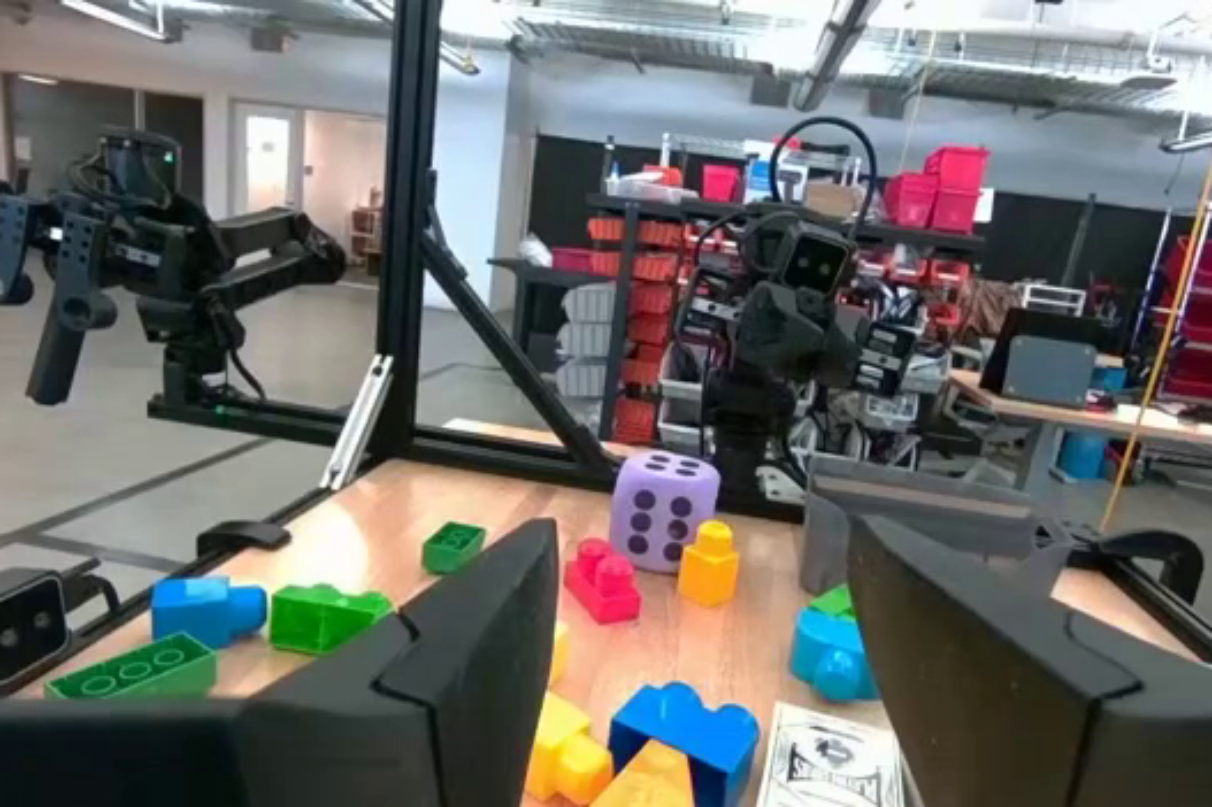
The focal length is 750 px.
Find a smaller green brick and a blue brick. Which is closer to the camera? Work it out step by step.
Smaller green brick: at (454, 543), depth ≈ 54.8 cm
Blue brick: at (663, 713), depth ≈ 36.7 cm
Comparison: 36.7 < 54.8
Closer to the camera: blue brick
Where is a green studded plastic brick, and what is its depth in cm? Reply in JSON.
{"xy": [169, 670], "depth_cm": 36.5}
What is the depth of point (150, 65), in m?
4.77
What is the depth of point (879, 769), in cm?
36.5
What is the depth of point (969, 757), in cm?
7.4
